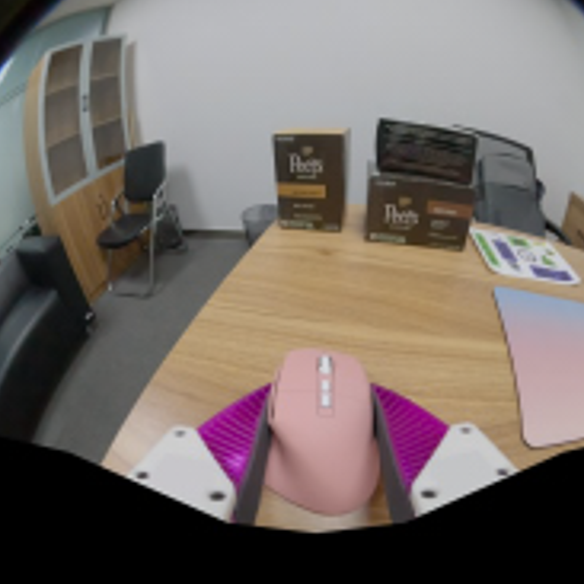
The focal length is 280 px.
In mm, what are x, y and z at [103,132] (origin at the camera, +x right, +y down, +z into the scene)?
(-1320, -1046, 1306)

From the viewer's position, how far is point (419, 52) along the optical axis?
891 mm

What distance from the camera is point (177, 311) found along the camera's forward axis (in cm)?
138.9

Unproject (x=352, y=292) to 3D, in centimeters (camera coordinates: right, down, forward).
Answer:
(6.4, 0.0, 29.4)

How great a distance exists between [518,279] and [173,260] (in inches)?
75.13

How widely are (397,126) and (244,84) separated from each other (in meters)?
1.476

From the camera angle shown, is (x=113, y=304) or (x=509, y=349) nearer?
(x=509, y=349)

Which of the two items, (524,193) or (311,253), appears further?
(524,193)

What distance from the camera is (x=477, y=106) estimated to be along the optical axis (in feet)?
3.148

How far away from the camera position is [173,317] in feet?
4.437

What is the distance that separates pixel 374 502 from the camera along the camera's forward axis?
130 millimetres

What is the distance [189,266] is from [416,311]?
167.3 cm

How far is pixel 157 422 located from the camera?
18.5 centimetres

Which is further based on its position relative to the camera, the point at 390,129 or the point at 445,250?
the point at 445,250

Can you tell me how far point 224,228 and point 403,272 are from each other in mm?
1783

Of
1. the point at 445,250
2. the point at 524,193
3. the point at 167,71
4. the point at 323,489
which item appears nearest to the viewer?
the point at 323,489

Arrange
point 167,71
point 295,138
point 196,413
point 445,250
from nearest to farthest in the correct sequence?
point 196,413 → point 295,138 → point 445,250 → point 167,71

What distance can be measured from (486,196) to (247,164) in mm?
1354

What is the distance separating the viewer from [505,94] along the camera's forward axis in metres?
0.827

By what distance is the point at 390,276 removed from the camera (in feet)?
1.017

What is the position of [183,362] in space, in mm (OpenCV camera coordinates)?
(-99, 63, 234)

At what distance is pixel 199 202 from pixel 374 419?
78.65 inches

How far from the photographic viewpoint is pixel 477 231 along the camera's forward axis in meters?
0.390
